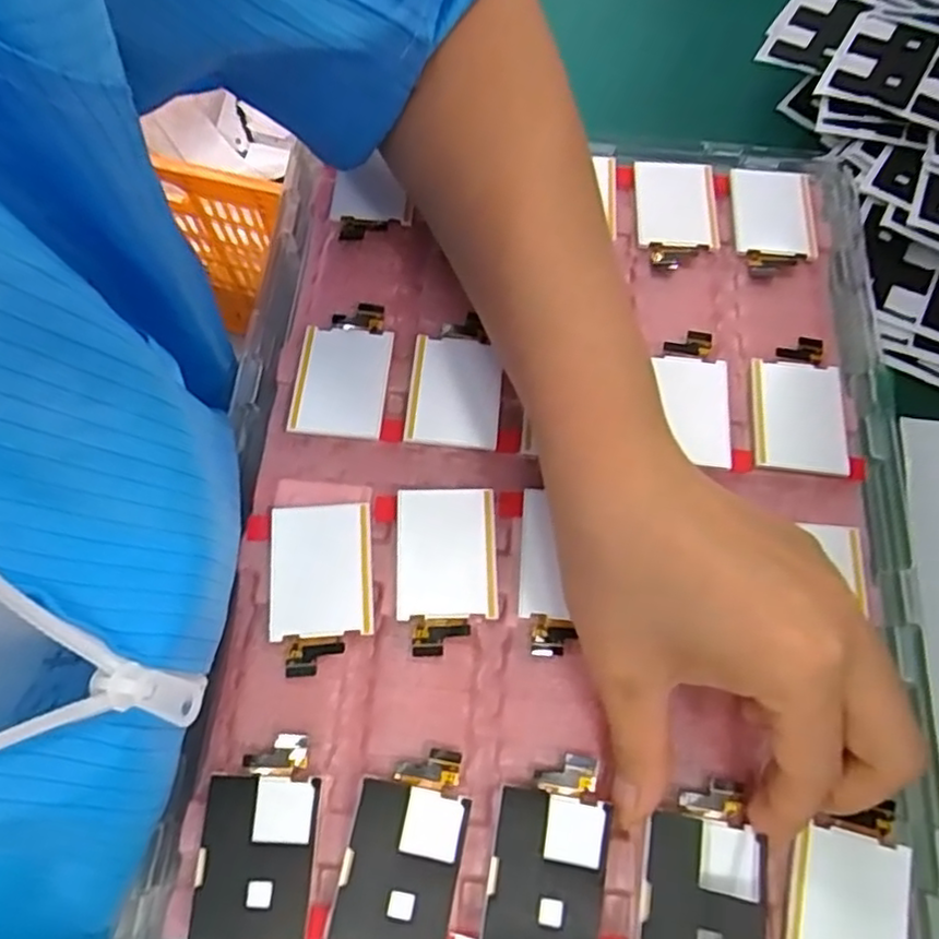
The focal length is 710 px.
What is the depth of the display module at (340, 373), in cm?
27.7
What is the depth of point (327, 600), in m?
0.246
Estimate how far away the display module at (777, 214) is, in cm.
31.9
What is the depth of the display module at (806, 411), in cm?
28.2
